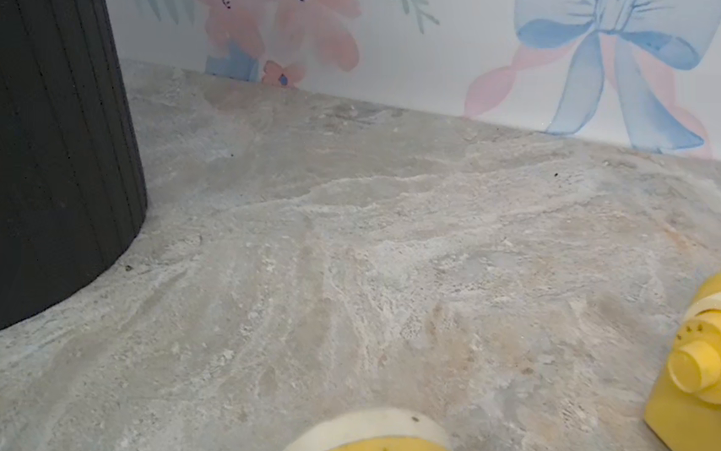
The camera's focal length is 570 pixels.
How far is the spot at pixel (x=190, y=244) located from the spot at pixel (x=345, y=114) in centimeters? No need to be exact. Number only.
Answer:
17
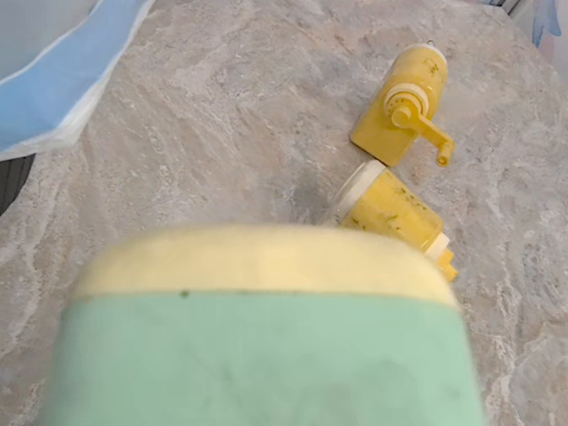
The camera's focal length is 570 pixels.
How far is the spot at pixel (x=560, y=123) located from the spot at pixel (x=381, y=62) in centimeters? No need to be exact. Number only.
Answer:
25
